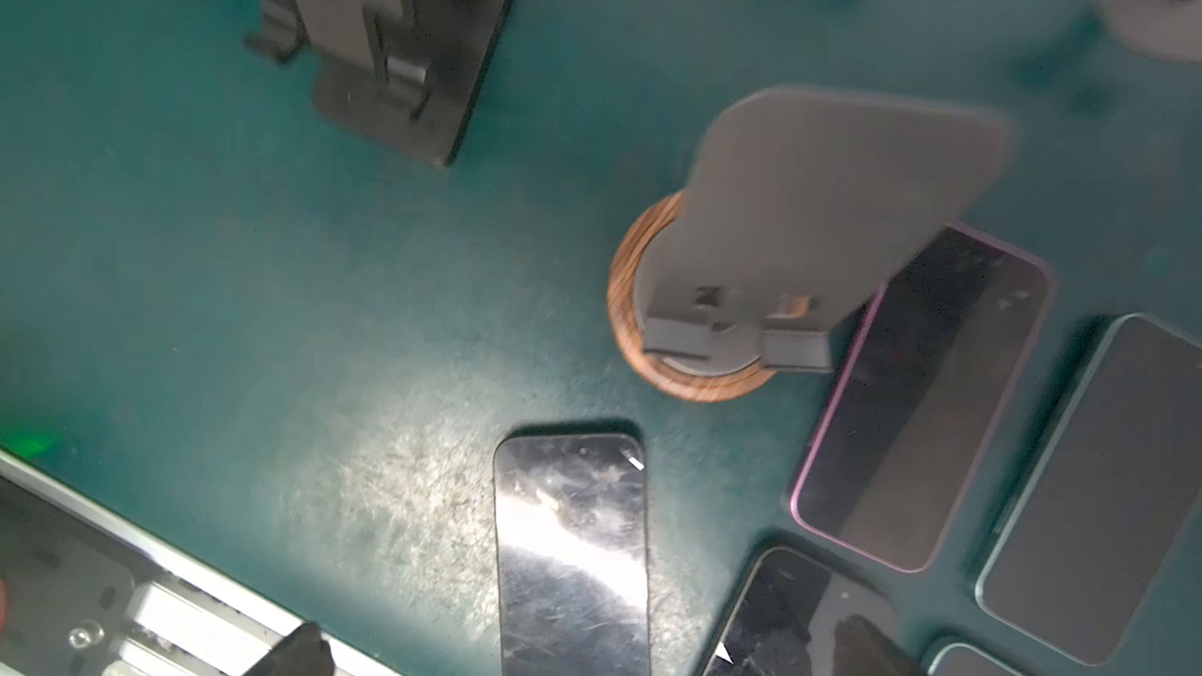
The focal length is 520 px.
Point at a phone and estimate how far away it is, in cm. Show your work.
Position in the image: (950, 324)
Opposite edges: (846, 360), (994, 426)
Span in the image = √((994 − 846)² + (426 − 360)²) = 162 px
Physical span ≈ 7.5 cm
Distance = focal length × physical span / span in the image = 520 × 7.5 / 162 = 24.1 cm
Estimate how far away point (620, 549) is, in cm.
24.6
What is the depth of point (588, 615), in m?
0.250
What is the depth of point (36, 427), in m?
0.256
